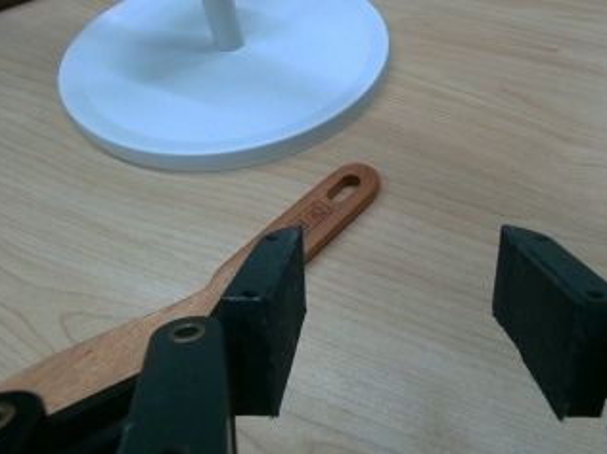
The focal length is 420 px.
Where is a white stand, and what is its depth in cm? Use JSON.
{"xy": [217, 87], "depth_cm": 24.5}
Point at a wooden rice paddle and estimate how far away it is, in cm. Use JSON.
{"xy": [102, 361], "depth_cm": 15.5}
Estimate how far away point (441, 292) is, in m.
0.18
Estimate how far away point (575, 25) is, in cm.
30.0
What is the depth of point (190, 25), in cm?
28.4
